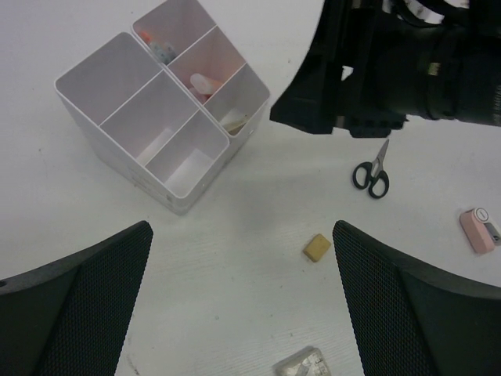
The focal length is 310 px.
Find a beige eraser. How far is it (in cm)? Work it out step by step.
Position in the image: (318, 246)
Edge pixels: (309, 257), (325, 238)
Size in the image = √((325 − 309)² + (257 − 238)²) = 25 px
True size ≈ 3.4 cm
Distance from the camera = focal length × true size / size in the image = 310 × 3.4 / 25 = 42.2 cm
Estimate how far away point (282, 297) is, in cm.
37.6
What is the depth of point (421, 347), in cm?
7.9
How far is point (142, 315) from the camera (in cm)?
33.6
